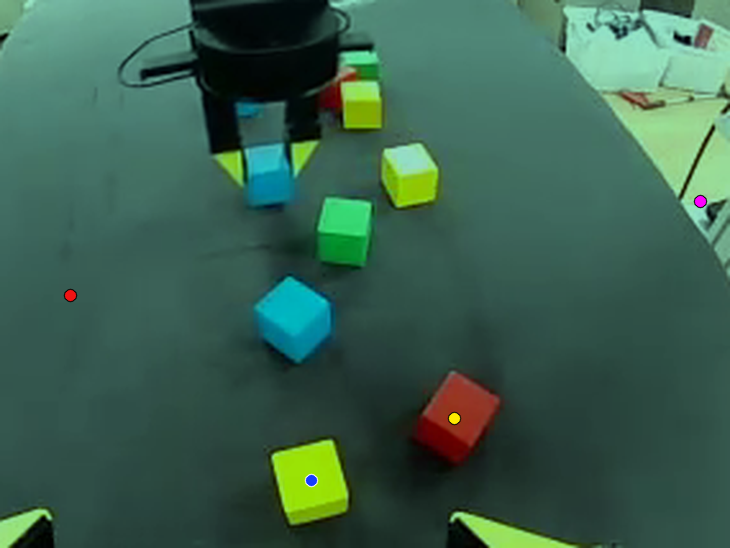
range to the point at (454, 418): 25.7 centimetres
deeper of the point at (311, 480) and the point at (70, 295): the point at (70, 295)
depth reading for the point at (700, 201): 154.1 centimetres
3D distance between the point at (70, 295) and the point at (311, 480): 21.8 centimetres
